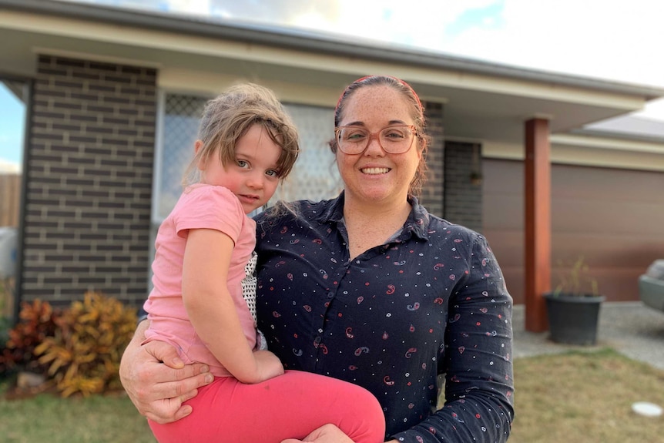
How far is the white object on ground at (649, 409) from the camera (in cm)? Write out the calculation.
Opposite edges: (631, 406), (663, 411)
Physical size ≈ 28.1 cm
Size in pixels = √((663 − 631)² + (411 − 406)²) = 32 px
Focal length ≈ 450 px
Depth = focal length × physical size / size in pixels = 450 × 28.1 / 32 = 395.2 cm
